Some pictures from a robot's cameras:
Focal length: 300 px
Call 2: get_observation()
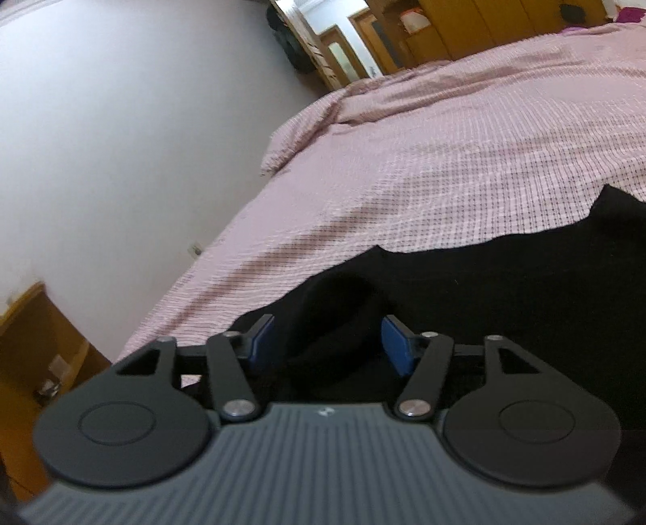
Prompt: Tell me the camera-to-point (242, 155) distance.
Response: approximately 2.17 m

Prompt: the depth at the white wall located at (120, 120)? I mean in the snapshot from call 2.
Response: approximately 1.41 m

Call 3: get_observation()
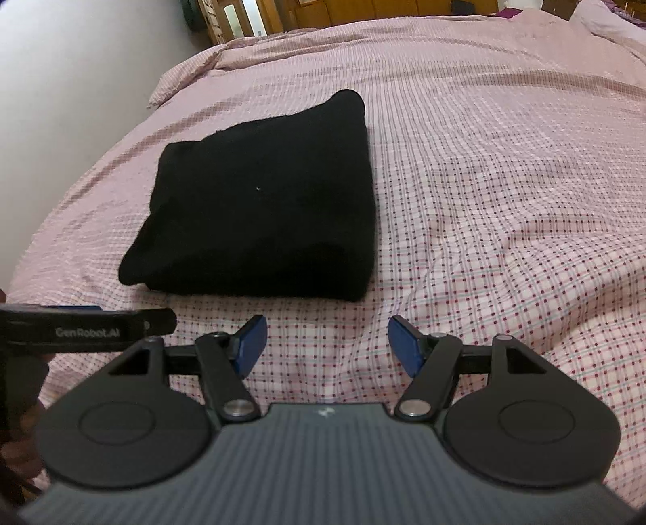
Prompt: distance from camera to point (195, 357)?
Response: approximately 0.08 m

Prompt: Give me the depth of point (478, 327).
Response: approximately 0.15 m

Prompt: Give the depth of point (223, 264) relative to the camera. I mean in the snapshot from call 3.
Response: approximately 0.19 m

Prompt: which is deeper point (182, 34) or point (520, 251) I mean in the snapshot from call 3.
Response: point (182, 34)

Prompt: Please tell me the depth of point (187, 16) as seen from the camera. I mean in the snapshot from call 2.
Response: approximately 1.74 m

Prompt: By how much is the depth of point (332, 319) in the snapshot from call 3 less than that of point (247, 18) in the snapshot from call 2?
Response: 2.11 m

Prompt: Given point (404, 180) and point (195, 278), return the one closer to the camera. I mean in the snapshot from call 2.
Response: point (404, 180)

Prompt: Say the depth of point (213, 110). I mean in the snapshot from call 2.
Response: approximately 1.99 m

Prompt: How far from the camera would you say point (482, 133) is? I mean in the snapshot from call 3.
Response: approximately 0.28 m

